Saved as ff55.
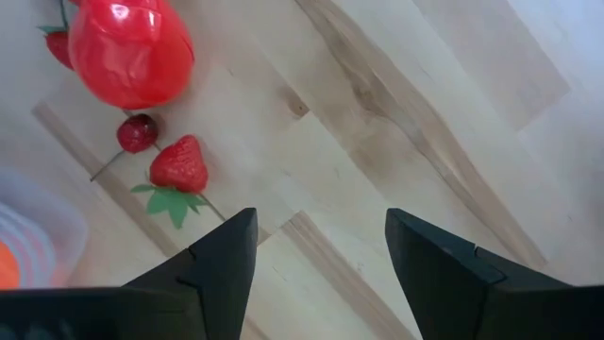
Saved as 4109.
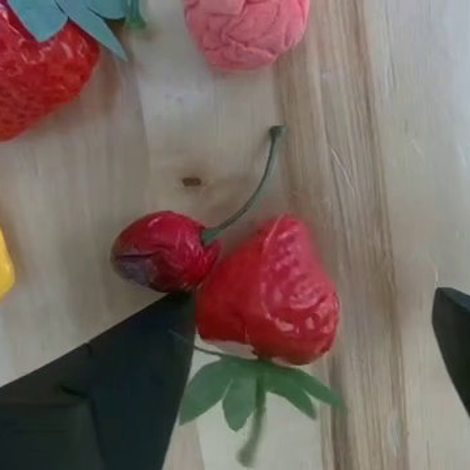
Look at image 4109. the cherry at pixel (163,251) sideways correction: 3.7 cm left
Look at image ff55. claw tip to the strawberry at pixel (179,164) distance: 9.8 cm
